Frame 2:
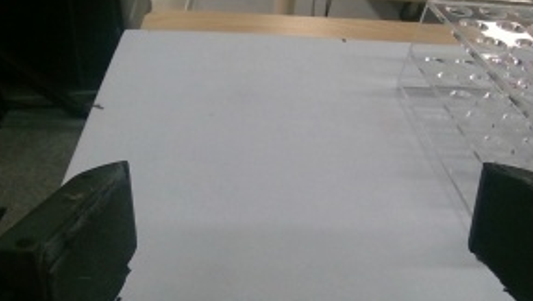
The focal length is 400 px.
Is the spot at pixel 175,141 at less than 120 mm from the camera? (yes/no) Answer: no
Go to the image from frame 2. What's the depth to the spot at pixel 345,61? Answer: approx. 358 mm
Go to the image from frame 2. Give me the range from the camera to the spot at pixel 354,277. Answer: approx. 186 mm
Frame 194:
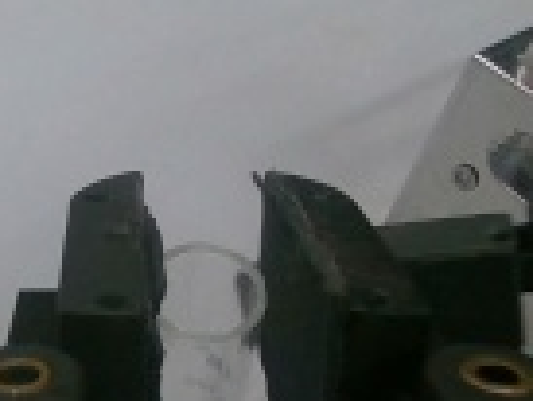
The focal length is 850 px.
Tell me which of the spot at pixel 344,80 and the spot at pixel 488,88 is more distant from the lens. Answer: the spot at pixel 344,80
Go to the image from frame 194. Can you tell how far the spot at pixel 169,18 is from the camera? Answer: approx. 361 mm
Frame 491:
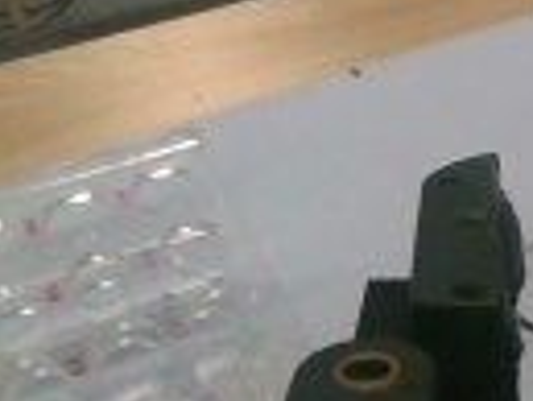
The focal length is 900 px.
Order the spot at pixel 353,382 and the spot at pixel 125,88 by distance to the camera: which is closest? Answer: the spot at pixel 353,382
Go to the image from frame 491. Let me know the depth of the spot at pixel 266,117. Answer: approx. 389 mm
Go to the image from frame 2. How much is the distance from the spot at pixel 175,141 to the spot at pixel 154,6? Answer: approx. 2140 mm
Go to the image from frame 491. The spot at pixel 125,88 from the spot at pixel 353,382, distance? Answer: approx. 382 mm
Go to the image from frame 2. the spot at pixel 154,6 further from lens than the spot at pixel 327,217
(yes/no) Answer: yes
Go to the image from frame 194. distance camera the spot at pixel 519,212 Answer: approx. 265 mm
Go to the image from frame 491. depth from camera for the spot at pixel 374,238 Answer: approx. 336 mm
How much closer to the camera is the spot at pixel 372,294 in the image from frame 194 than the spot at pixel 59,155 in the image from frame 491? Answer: 330 mm
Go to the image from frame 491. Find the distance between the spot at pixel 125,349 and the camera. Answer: approx. 225 mm
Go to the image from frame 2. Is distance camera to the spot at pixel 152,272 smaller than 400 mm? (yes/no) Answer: yes
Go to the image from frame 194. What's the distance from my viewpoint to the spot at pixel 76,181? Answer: approx. 284 mm
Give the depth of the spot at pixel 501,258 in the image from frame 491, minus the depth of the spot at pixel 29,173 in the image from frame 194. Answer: -195 mm
